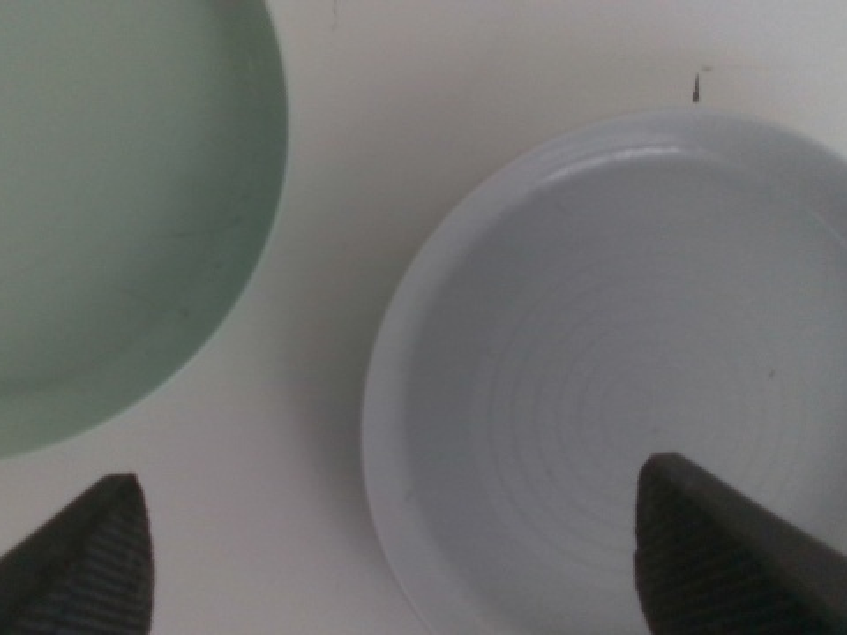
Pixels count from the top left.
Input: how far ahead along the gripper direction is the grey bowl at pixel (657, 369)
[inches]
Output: 5in
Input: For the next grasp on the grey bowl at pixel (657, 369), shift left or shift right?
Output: right
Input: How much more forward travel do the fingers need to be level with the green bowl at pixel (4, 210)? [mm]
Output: 124mm
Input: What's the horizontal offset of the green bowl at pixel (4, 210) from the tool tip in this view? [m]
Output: left: 0.11m
